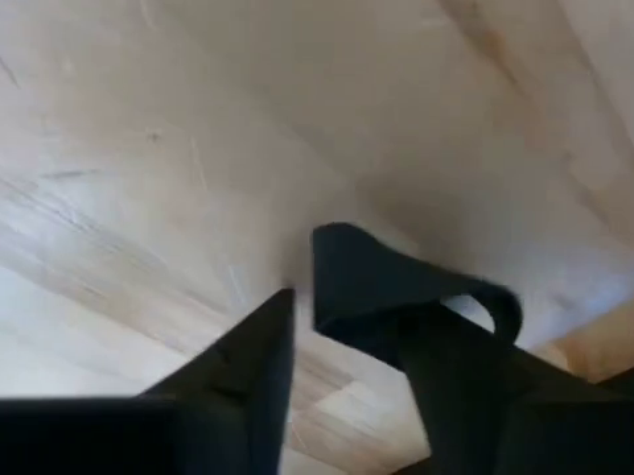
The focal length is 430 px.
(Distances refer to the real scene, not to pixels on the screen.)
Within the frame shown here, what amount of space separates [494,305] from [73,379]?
4.98 inches

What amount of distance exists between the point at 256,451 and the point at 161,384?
0.70 inches

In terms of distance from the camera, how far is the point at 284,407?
9.0 centimetres

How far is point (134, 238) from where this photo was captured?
9.7 centimetres

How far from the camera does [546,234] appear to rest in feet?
0.335

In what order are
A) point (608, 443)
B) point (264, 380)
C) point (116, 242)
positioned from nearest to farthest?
1. point (608, 443)
2. point (264, 380)
3. point (116, 242)

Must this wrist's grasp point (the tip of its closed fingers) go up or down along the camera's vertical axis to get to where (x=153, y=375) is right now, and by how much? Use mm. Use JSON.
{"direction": "down", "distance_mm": 25}

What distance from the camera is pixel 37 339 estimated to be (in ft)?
0.388

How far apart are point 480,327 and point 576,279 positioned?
49mm

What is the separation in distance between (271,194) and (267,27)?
3.3cm

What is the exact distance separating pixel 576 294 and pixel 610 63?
6.3 centimetres

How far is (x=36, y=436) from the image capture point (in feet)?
0.110

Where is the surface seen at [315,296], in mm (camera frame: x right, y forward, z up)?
(-1, 106, -14)

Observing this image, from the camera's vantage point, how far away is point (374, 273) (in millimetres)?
103

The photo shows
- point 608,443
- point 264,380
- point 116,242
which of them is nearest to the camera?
point 608,443

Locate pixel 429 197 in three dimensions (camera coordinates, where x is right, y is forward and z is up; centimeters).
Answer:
(2.5, 9.4, 0.9)

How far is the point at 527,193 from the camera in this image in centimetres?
9.4

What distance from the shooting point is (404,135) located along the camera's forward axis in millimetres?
84

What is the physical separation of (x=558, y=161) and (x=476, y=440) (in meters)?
0.058

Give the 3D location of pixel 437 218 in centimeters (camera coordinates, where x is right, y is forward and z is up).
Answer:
(2.7, 9.8, 0.4)

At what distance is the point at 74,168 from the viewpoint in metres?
0.085

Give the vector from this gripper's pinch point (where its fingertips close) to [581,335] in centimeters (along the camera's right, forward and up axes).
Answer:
(7.0, 1.8, -1.1)

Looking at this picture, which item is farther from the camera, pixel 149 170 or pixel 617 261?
pixel 617 261

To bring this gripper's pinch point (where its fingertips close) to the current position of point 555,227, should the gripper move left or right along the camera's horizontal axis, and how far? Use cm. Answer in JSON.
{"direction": "right", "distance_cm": 4.7}

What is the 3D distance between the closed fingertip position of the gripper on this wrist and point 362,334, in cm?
0.9

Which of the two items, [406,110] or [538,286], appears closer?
[406,110]

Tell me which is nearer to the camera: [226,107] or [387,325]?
[226,107]
